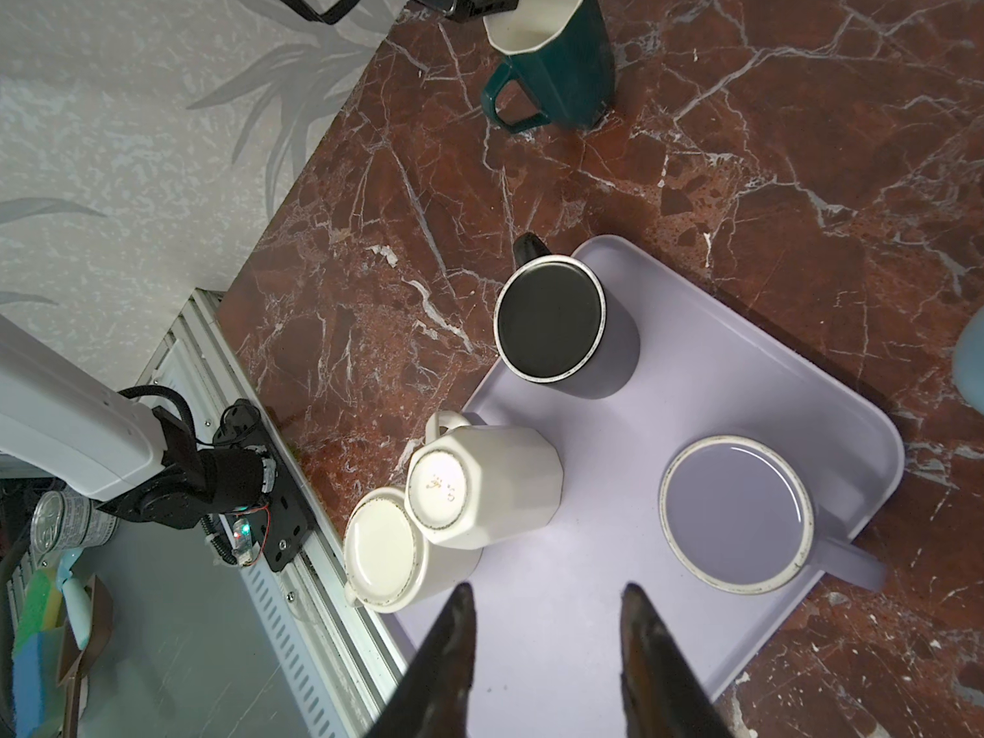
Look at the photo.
measured fingertip distance to the teal mug @ 568,58 = 348mm
